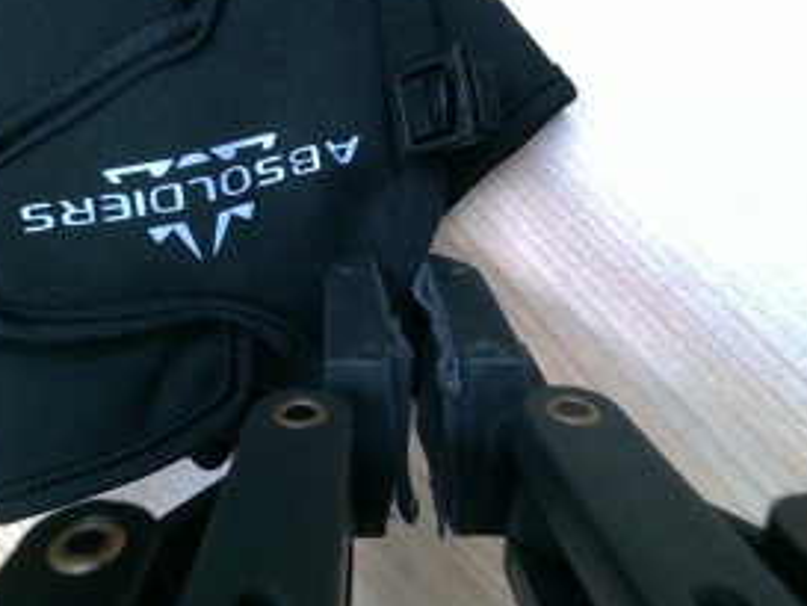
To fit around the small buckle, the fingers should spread 12 mm.
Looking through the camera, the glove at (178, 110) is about 88 mm away.
